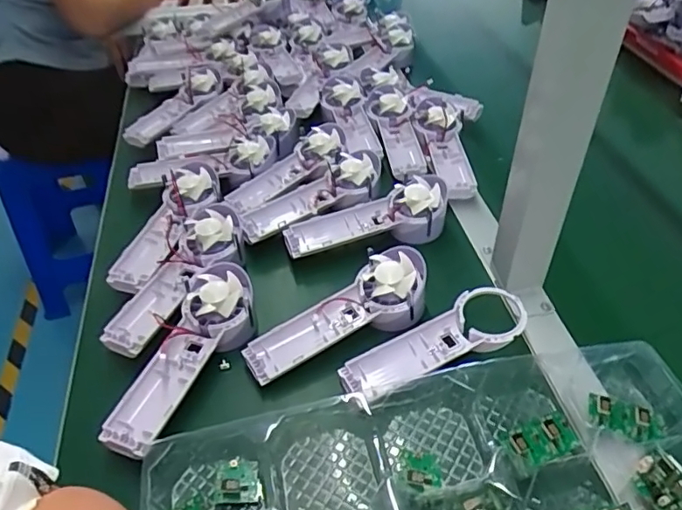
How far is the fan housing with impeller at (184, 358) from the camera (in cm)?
45.6
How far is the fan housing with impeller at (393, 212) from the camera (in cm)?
57.9
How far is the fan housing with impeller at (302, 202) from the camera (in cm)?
60.3
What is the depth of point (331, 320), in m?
0.473
